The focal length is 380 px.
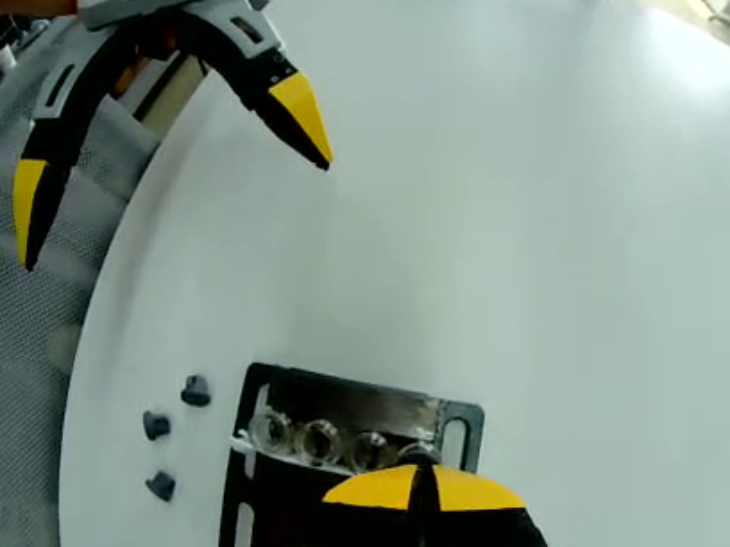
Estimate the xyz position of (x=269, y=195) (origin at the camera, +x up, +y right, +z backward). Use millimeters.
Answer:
(55, -68, -259)

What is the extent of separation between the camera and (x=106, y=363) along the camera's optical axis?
8.72 inches

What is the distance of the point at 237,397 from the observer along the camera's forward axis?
20.8cm

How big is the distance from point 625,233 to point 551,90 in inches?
6.09

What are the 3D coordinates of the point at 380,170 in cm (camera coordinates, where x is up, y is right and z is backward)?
(7.2, 1.0, -26.1)

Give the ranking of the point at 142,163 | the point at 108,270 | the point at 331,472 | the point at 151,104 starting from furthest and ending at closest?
1. the point at 151,104
2. the point at 142,163
3. the point at 108,270
4. the point at 331,472

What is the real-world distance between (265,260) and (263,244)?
12 mm

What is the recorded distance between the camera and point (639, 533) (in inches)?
5.92

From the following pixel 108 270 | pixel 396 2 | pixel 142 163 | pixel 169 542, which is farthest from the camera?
pixel 396 2

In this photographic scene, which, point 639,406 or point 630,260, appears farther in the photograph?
point 630,260

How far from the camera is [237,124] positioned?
0.292 m

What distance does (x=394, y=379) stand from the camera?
0.206 m

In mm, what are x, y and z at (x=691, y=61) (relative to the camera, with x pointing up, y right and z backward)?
(320, 453, -328)

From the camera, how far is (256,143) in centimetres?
28.0

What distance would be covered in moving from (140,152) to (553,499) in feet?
1.343

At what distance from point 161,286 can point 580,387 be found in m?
0.281

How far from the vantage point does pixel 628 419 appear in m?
0.182

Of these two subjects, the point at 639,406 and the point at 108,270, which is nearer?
the point at 639,406

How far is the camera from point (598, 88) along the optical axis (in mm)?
293

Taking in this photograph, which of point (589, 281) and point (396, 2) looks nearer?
point (589, 281)

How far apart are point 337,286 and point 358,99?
16.5 cm

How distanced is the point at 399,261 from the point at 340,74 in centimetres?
19.2

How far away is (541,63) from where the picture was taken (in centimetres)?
30.7
